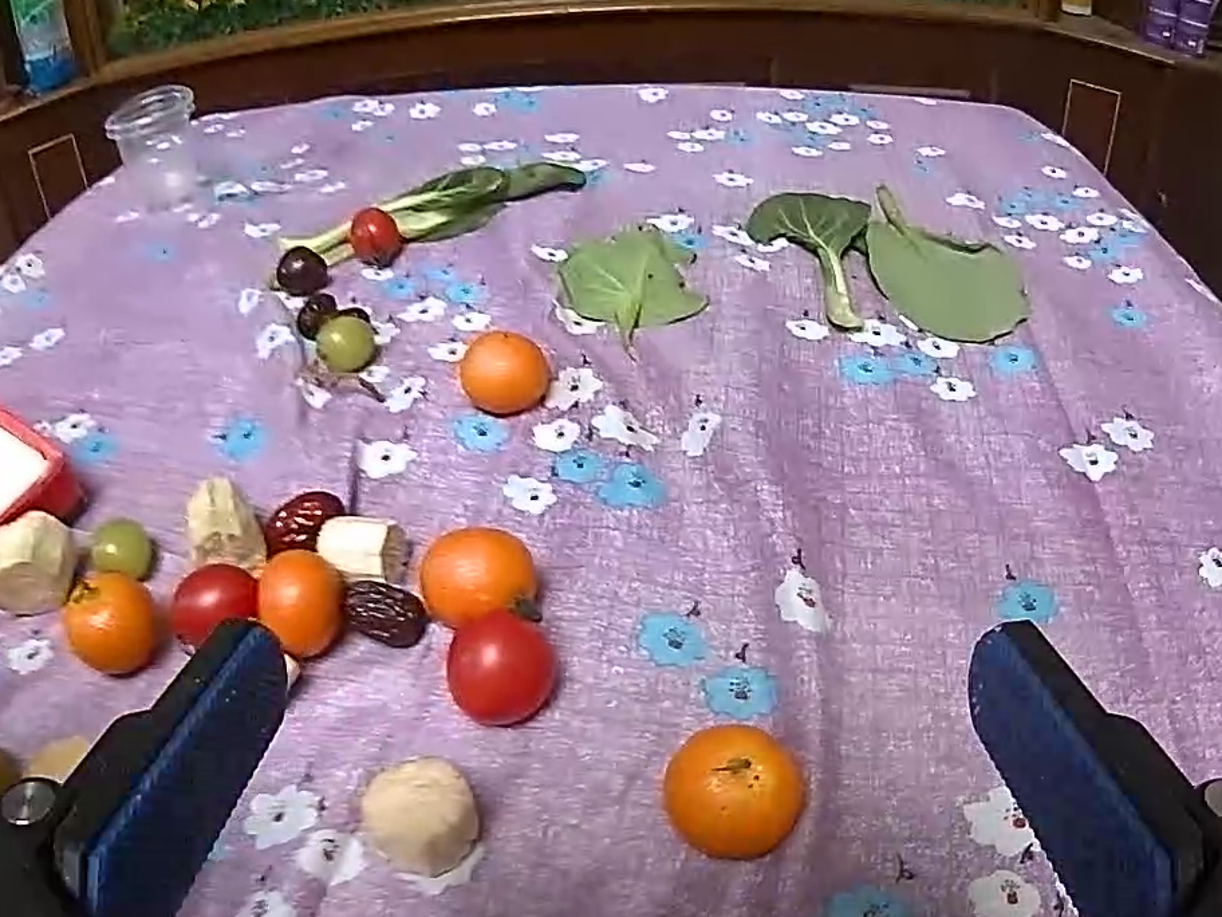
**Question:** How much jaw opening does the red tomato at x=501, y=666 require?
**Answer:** 31 millimetres

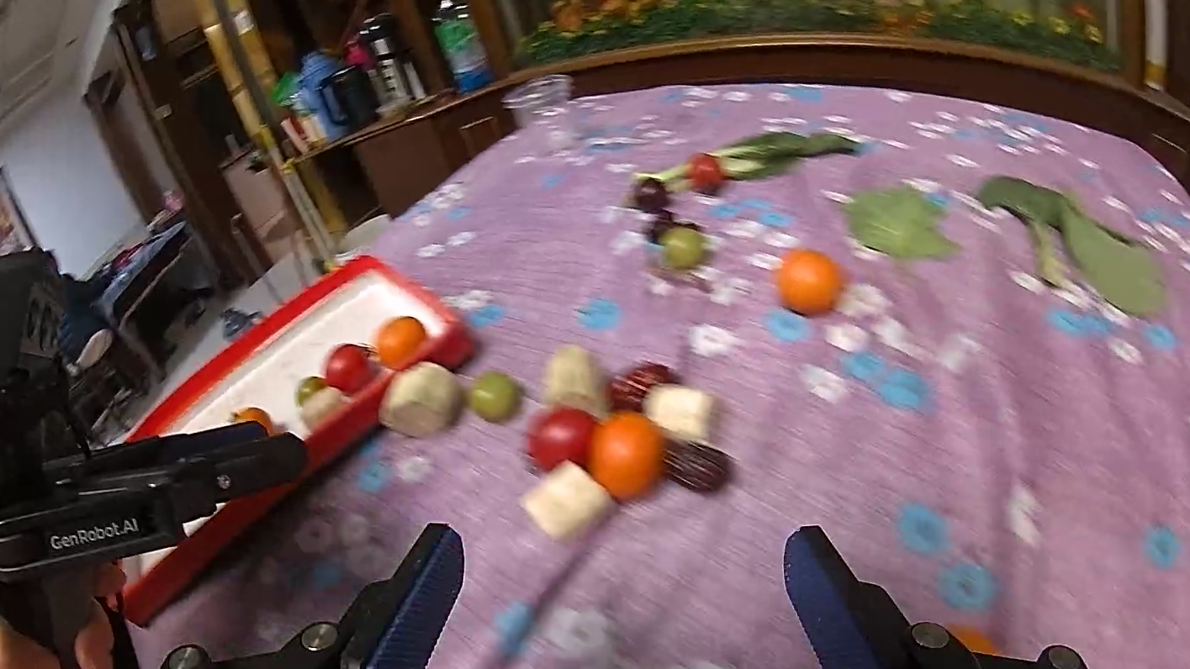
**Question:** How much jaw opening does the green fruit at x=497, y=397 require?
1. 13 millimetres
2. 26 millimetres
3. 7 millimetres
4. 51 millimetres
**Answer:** 2. 26 millimetres

